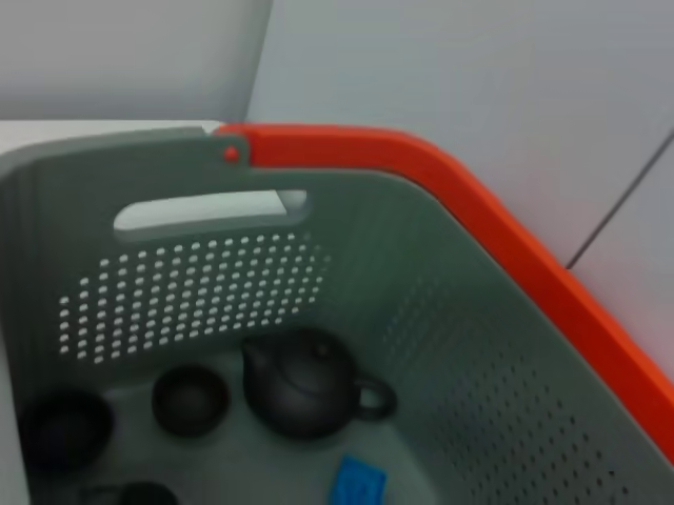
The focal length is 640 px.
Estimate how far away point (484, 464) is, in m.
0.393
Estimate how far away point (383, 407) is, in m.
0.452
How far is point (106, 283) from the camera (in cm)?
34.3
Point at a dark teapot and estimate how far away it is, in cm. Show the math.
Position in the image: (302, 381)
Edge pixels: (308, 329), (327, 435)
Size in pixels = √((327 − 308)² + (435 − 329)²) = 108 px
True size ≈ 7.0 cm
Distance = focal length × true size ÷ size in pixels = 640 × 7.0 ÷ 108 = 41.5 cm
